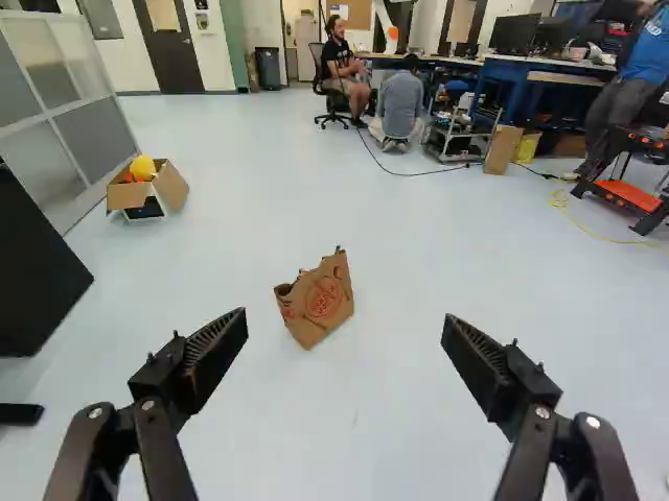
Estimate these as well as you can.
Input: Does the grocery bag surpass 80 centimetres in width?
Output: no
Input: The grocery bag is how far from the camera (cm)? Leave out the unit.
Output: 101.5
